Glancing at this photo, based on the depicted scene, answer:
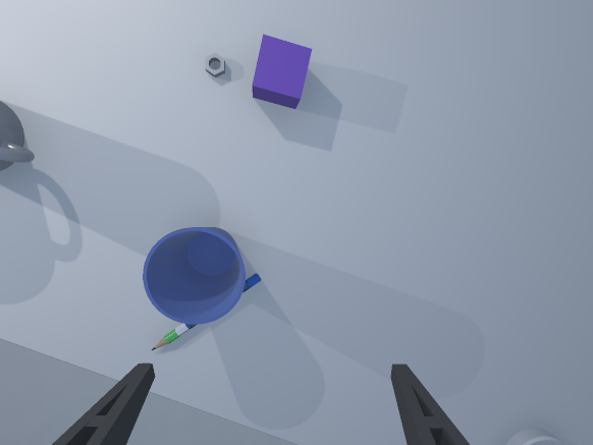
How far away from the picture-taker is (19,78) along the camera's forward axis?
364 mm

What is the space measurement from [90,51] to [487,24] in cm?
43.2

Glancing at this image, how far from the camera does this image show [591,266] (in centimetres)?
45.6

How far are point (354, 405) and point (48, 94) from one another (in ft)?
1.61

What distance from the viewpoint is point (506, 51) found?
413mm

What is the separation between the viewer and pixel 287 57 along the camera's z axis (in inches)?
13.48

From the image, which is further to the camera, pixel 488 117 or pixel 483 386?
pixel 483 386

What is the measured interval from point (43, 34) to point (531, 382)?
0.70 metres

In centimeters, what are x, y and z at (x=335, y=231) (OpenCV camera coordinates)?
(4.6, 1.1, 41.5)

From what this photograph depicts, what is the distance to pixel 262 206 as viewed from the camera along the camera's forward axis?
1.320 feet

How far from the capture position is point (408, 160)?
16.33 inches

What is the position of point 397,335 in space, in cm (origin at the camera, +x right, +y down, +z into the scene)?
(12.7, 14.1, 43.7)

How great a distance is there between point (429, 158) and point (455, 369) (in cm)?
27.2

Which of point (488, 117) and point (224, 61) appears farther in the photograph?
point (488, 117)

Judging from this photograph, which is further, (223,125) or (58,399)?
(58,399)

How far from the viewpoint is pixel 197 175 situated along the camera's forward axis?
391 mm

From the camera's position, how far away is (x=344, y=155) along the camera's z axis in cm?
40.6
